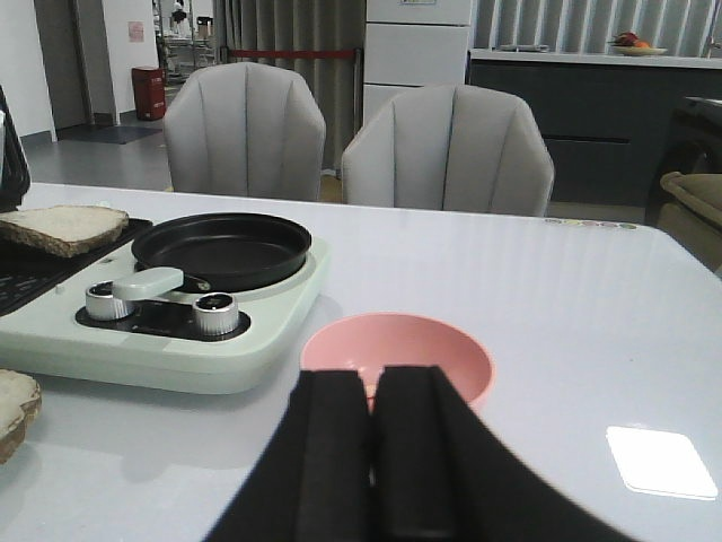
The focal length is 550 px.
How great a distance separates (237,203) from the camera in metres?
0.907

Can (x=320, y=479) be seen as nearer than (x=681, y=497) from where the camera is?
Yes

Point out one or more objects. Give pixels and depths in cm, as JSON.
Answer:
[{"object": "pink bowl", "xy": [398, 355], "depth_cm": 43.3}]

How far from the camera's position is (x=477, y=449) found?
0.083m

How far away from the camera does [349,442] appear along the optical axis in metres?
0.089

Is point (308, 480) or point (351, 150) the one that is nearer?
point (308, 480)

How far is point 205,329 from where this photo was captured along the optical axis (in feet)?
1.310

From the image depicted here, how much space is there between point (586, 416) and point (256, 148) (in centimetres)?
153.4

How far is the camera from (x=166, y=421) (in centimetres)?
40.2

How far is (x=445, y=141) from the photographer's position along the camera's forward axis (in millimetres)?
1339

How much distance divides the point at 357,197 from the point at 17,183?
0.766 metres

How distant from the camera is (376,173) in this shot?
1307mm

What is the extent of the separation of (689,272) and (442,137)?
739 millimetres

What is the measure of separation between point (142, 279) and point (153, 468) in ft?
0.411

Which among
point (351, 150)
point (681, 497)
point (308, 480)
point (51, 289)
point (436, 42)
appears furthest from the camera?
point (436, 42)

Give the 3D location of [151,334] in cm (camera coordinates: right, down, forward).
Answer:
(-14.7, 5.5, 39.8)

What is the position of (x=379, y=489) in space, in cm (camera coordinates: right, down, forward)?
(0.3, 3.5, 8.4)

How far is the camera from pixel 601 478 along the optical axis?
0.366 metres
